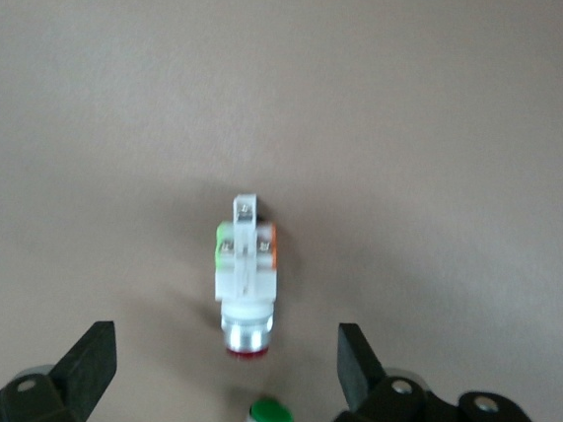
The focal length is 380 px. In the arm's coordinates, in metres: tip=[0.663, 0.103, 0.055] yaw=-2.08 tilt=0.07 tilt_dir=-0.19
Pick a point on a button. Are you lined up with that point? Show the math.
Button: at (245, 271)
Where the gripper would land: (231, 320)
Offset right in the picture ≈ 0.007 m
Offset up in the picture ≈ 0.026 m
Picture right, in the arm's axes = (cos(yaw), sin(yaw)) = (cos(-2.08), sin(-2.08)) = (-0.487, -0.873)
Picture up, in the arm's axes = (-sin(yaw), cos(yaw)) = (0.873, -0.487)
Move = offset right × picture right + offset up × picture up = 0.007 × (-0.487, -0.873) + 0.026 × (0.873, -0.487) = (0.019, -0.019) m
New position = tip + move = (0.663, 0.103) + (0.019, -0.019) = (0.682, 0.084) m
Length of the move = √(0.019² + (-0.019)²) = 0.027 m
Lined up (within 0.02 m)? 0.027 ≥ 0.02, so no
